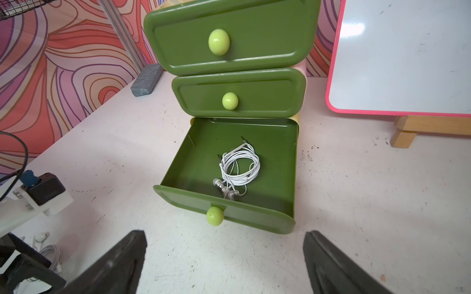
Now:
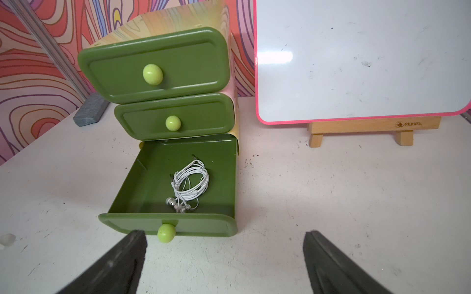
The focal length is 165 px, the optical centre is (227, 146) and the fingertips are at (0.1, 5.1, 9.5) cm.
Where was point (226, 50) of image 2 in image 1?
[317, 10]
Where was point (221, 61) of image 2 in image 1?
[307, 25]
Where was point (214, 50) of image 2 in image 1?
[301, 9]
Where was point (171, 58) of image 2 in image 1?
[243, 22]
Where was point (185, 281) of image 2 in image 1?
[230, 267]
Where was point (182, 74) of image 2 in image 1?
[253, 42]
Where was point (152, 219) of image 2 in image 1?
[201, 200]
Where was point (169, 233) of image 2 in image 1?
[217, 216]
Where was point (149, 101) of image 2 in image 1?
[209, 74]
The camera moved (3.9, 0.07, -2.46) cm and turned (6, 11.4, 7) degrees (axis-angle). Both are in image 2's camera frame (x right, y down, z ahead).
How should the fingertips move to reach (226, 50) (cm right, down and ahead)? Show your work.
Same point in image 1: (317, 10)
Lens distortion: small
With the camera's turn undone = (317, 10) rotated by (-6, -11.4, -7) degrees = (260, 38)
Disparity in x = 260 - 226 = 34 px
Pixels from centre = 260 - 227 = 33 px
Depth = (focal length * move right - pixels from centre * move ahead) / disparity = (165 * 3.9 - 33 * (-2.46)) / 34 = (643.5 - (-81.18)) / 34 = 724.68 / 34 = 21.3 cm
Right of the camera ~ -0.1 cm
Down from the camera ~ -11.6 cm
From the fingertips = (right, down, depth) - fingertips = (-0.1, -11.6, 21.3) - (0.1, 5.1, 9.5) = (-0.2, -16.7, 11.8) cm
Between the fingers? no
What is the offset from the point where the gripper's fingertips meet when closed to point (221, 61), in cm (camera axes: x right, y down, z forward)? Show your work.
Same point in image 1: (307, 25)
Lens distortion: small
With the camera's turn undone = (307, 25) rotated by (-6, -11.4, -7) degrees = (254, 50)
Disparity in x = 254 - 221 = 33 px
Pixels from centre = 254 - 227 = 27 px
Depth = (focal length * move right - pixels from centre * move ahead) / disparity = (165 * 3.9 - 27 * (-2.46)) / 33 = (643.5 - (-66.42)) / 33 = 709.92 / 33 = 21.5 cm
Right of the camera ~ -0.7 cm
Down from the camera ~ -10.4 cm
From the fingertips = (right, down, depth) - fingertips = (-0.7, -10.4, 21.5) - (0.1, 5.1, 9.5) = (-0.8, -15.5, 12.0) cm
Between the fingers? no
